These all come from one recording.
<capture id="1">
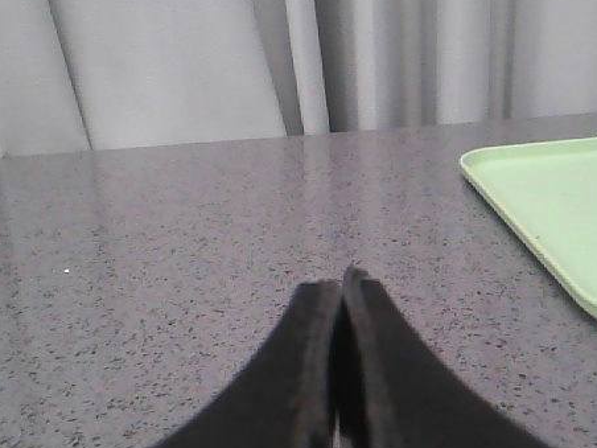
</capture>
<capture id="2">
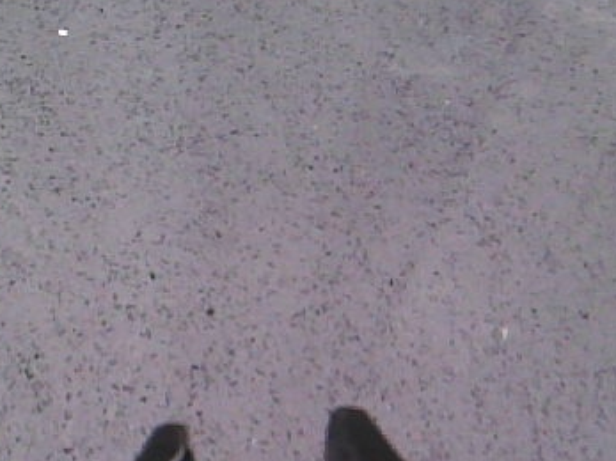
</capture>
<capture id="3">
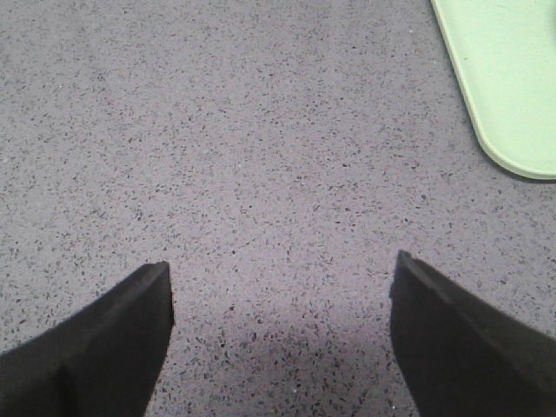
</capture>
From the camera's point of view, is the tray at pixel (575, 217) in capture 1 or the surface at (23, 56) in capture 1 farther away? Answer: the surface at (23, 56) in capture 1
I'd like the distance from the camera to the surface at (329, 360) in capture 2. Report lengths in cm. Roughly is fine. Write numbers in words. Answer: thirty-two centimetres
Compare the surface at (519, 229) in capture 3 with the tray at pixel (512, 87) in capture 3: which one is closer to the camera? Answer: the surface at (519, 229) in capture 3
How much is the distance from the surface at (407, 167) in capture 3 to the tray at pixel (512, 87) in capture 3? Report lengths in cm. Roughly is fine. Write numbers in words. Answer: eleven centimetres
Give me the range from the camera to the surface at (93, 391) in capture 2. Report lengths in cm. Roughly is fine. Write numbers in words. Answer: thirty centimetres
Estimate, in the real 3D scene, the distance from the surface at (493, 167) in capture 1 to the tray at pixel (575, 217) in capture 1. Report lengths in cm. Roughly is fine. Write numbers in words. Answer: eleven centimetres
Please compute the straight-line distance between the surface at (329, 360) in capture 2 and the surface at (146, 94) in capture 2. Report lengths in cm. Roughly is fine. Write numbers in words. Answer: fifteen centimetres
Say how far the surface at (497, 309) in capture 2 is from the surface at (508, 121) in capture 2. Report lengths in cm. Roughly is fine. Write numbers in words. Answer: eleven centimetres
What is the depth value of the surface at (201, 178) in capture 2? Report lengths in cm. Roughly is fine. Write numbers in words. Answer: thirty-six centimetres
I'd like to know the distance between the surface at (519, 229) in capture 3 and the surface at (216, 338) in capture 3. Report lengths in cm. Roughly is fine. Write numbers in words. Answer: eighteen centimetres
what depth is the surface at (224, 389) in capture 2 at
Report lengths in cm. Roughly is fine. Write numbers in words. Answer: thirty-one centimetres
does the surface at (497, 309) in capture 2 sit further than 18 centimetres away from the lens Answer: yes
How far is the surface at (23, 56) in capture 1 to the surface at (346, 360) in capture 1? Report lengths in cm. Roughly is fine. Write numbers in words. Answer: sixty centimetres
